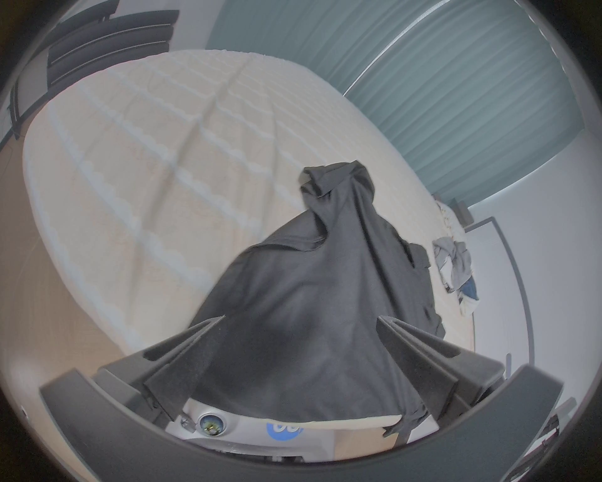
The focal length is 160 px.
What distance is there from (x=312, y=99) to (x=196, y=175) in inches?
21.47

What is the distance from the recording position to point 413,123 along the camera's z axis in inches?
40.16

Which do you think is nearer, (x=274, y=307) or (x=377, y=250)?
(x=274, y=307)

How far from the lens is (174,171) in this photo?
0.459ft

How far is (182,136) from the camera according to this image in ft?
0.507

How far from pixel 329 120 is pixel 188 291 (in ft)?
1.839

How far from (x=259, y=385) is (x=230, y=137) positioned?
0.295 m

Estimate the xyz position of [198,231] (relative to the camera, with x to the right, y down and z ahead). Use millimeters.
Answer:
(-97, -9, 140)

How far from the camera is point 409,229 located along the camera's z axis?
44.0cm

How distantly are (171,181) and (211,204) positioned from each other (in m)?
0.052

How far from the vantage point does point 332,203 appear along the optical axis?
22.6 cm

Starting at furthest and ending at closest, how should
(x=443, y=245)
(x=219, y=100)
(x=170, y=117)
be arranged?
1. (x=443, y=245)
2. (x=219, y=100)
3. (x=170, y=117)

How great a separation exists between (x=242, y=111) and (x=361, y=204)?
27.0 centimetres

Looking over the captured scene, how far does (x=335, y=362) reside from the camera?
0.153m

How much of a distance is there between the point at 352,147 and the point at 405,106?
119.7cm

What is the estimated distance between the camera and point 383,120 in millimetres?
1115

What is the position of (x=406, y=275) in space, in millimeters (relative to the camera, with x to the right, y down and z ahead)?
(228, 75, 309)

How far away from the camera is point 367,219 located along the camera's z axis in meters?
0.266

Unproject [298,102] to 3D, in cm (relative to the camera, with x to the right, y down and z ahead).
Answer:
(-0.4, -39.6, 38.1)

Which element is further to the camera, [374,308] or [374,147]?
[374,147]

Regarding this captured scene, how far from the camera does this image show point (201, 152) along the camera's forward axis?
6.55 inches

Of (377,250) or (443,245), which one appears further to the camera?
(443,245)

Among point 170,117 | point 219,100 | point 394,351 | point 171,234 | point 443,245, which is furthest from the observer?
point 443,245
